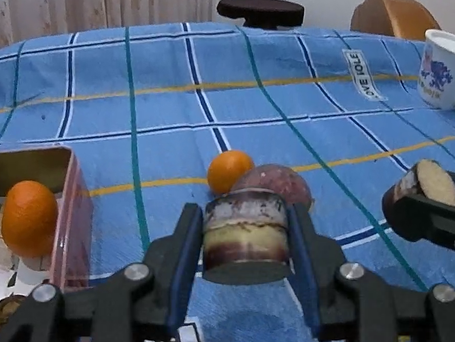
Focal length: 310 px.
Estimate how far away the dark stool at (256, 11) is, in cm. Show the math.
Actual size: about 58.8 cm
Opposite edges: (216, 6), (303, 18)
Size in pixels = sqrt((303 - 216)^2 + (18 - 6)^2) = 88 px
Depth = focal length * actual size / size in pixels = 310 * 58.8 / 88 = 207.1 cm
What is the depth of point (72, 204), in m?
0.157
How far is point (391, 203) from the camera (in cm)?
13.7
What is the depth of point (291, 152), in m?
0.280
